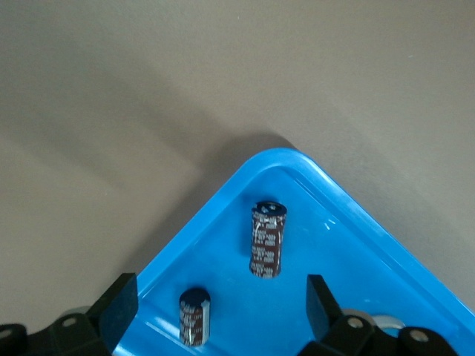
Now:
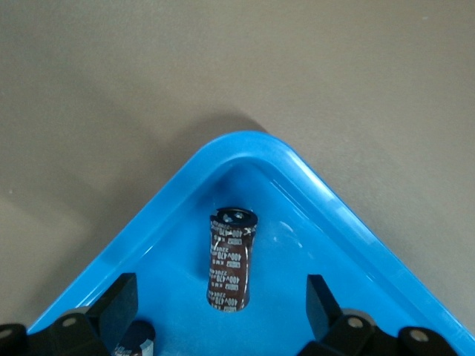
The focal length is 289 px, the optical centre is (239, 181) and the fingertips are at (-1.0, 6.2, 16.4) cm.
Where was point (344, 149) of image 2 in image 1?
[351, 155]
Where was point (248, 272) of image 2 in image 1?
[280, 249]
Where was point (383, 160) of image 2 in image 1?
[382, 162]
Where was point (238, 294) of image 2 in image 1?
[273, 265]
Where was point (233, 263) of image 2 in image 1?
[269, 242]
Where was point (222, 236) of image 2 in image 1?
[261, 222]
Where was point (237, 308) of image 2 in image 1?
[272, 276]
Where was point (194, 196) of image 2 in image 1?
[240, 196]
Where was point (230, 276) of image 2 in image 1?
[267, 251]
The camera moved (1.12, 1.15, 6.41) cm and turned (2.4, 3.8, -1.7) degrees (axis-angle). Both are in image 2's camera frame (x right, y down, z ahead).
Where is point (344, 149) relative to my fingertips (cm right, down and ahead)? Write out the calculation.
Same point in image 1: (351, 155)
Lens distortion: small
Corrected for the turn = (351, 155) rotated by (-2.4, -3.8, 1.7) degrees = (330, 171)
Disparity in y = 171 - 149 = 22 px
Pixels from centre = 171 - 181 = -10 px
Depth = (focal length * move down - pixels from centre * move ahead) / disparity = (289 * 1.15 - (-10) * 6.41) / 22 = (332.35 - (-64.1)) / 22 = 396.45 / 22 = 18.0 cm
Right of the camera = (x - centre x) * depth / focal length = (344 - 239) * 18.0 / 289 = 6.5 cm
Down from the camera = (y - centre y) * depth / focal length = (149 - 181) * 18.0 / 289 = -2.0 cm
From the fingertips = (right, down, depth) - fingertips = (6.5, -2.0, 18.0) - (-1.0, 6.2, 16.4) = (7.5, -8.2, 1.6) cm
Would the fingertips close on that exact spot? no
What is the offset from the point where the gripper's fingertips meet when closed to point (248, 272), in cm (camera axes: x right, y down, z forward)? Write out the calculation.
Same point in image 1: (280, 249)
Lens distortion: small
Corrected for the turn = (280, 249) rotated by (-2.4, -3.8, 1.7) degrees = (259, 262)
Disparity in x = 259 - 248 = 11 px
Pixels from centre = 259 - 239 = 20 px
Depth = (focal length * move right - pixels from centre * move ahead) / disparity = (289 * 1.12 - 20 * 6.41) / 11 = (323.68 - 128.2) / 11 = 195.48 / 11 = 17.8 cm
Right of the camera = (x - centre x) * depth / focal length = (248 - 239) * 17.8 / 289 = 0.6 cm
Down from the camera = (y - centre y) * depth / focal length = (272 - 181) * 17.8 / 289 = 5.6 cm
From the fingertips = (right, down, depth) - fingertips = (0.6, 5.6, 17.8) - (-1.0, 6.2, 16.4) = (1.6, -0.6, 1.4) cm
Would the fingertips close on that exact spot? maybe
